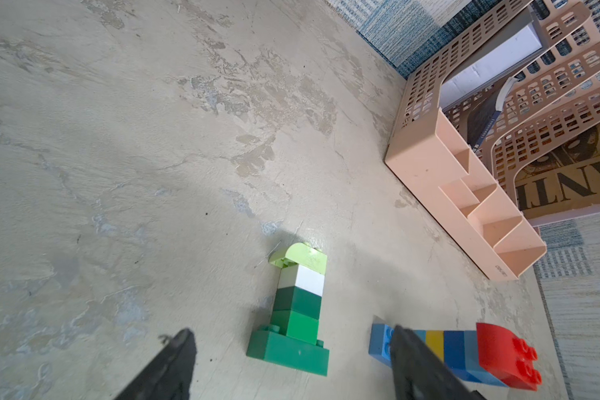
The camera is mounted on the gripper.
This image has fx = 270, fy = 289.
Query: How far to go forward till I'm level with the red lego brick in inches? Reply in plain English.
Result: 2.7 inches or so.
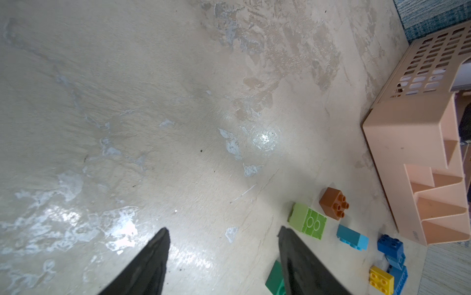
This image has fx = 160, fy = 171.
Query: How far to go forward till I'm level with the blue brick at (390, 246) in inches? Reply in plain English.
Result: 5.8 inches or so.
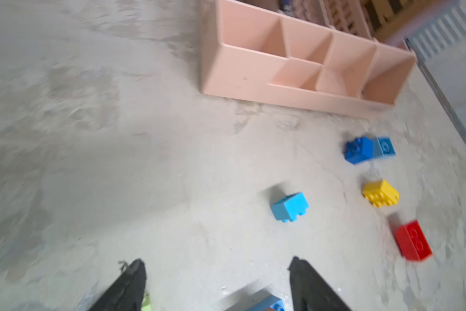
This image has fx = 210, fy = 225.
Query: How far to go forward till I'm level with the yellow brick at (380, 193) in inches? Reply in plain English.
Result: 7.3 inches or so.
